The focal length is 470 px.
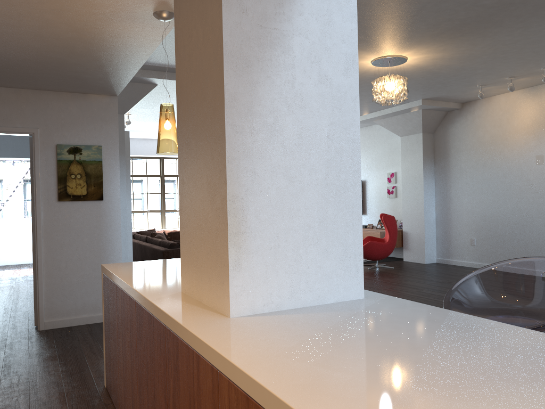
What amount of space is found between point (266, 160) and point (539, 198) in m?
7.05

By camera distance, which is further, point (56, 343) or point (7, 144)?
point (7, 144)

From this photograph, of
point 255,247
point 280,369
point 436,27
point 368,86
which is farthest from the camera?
point 368,86

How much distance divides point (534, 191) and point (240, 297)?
720cm

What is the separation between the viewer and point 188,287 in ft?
6.96

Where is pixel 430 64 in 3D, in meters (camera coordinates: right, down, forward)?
(2.03, -1.80, 6.06)

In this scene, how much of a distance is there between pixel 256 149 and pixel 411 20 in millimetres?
3523

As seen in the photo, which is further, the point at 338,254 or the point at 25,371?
the point at 25,371

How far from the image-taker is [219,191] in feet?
5.75

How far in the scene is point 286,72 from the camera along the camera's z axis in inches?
70.7

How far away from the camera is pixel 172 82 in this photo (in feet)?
20.7

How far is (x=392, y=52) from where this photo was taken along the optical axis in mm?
5536

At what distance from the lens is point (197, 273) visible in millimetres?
2001

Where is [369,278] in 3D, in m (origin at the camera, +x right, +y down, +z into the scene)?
(1.57, 1.20, 7.65)

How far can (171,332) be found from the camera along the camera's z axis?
1730mm

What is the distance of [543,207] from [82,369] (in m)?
6.89

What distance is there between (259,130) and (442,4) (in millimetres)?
3281

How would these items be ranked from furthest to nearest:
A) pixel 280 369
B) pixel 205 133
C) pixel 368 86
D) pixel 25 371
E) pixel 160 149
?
pixel 368 86 > pixel 25 371 > pixel 160 149 > pixel 205 133 > pixel 280 369

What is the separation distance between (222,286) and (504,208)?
24.4 feet

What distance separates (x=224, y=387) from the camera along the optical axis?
1266 millimetres

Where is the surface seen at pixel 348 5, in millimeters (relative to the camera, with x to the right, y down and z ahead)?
(311, -817, 1935)

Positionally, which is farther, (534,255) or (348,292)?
(534,255)

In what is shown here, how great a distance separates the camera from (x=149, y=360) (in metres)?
2.06
